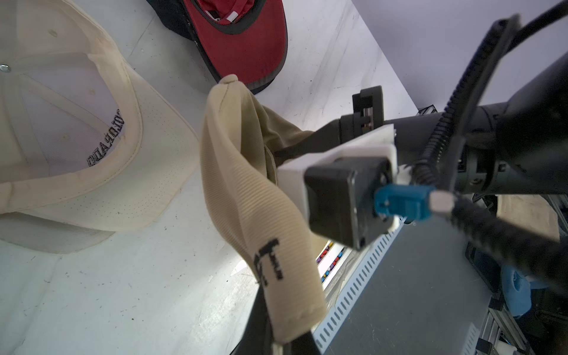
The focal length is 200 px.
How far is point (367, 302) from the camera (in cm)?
41.2
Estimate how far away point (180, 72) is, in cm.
33.6
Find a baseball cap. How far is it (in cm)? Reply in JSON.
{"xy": [99, 148], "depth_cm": 26.1}
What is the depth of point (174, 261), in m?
0.292
